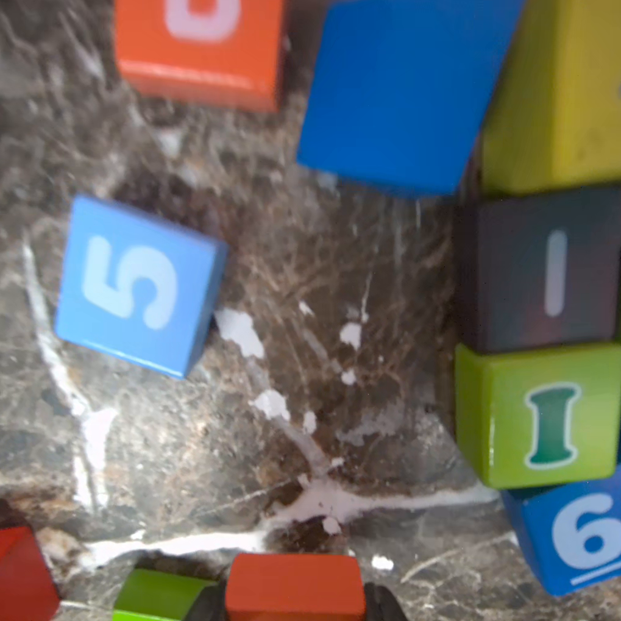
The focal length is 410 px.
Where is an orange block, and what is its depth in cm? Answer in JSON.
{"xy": [198, 42], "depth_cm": 7.5}
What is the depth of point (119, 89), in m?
0.090
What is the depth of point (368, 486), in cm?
11.5
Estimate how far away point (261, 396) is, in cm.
10.9
